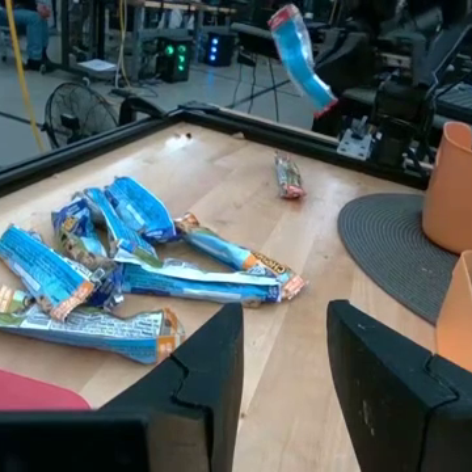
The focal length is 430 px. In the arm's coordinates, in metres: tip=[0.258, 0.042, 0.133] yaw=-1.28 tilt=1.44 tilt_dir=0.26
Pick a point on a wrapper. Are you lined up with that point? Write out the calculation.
Wrapper: at (244, 260)
Going straight down, the gripper lands: below the image
Offset right in the image ≈ 0.013 m
Offset up in the image ≈ 0.223 m
Image right, in the arm's axes = (cos(yaw), sin(yaw)) = (cos(-1.28), sin(-1.28)) = (0.287, -0.958)
Image up, in the arm's axes = (-sin(yaw), cos(yaw)) = (0.958, 0.287)
Move = offset right × image right + offset up × image up = 0.013 × (0.287, -0.958) + 0.223 × (0.958, 0.287) = (0.217, 0.052) m
New position = tip + move = (0.258, 0.042) + (0.217, 0.052) = (0.475, 0.094) m
Distance to move = √(0.217² + 0.052²) = 0.223 m
Lined up (within 0.02 m)? 0.223 ≥ 0.02, so no
